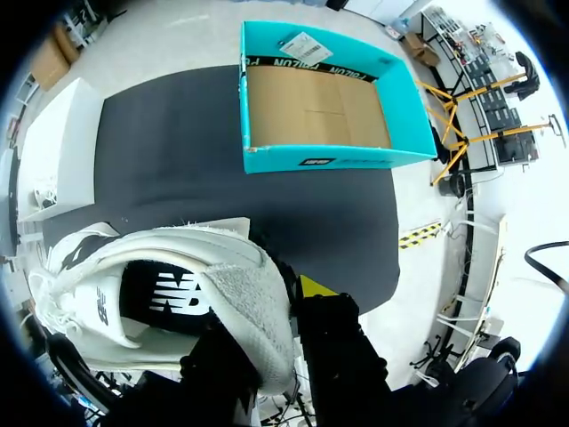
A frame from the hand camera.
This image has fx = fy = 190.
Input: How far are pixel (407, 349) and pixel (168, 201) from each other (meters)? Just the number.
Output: 2.93
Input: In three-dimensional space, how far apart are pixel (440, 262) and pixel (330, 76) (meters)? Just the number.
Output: 2.35
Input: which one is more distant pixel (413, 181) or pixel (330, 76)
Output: pixel (413, 181)
